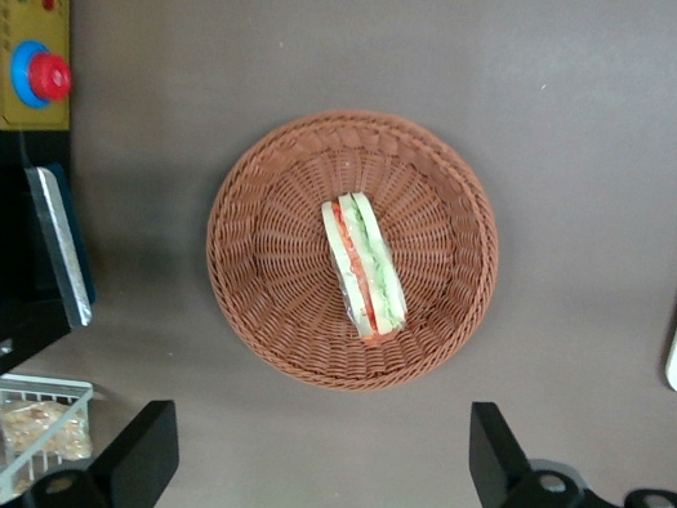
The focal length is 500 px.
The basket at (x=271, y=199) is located 39.5 cm from the end effector's fingertips.
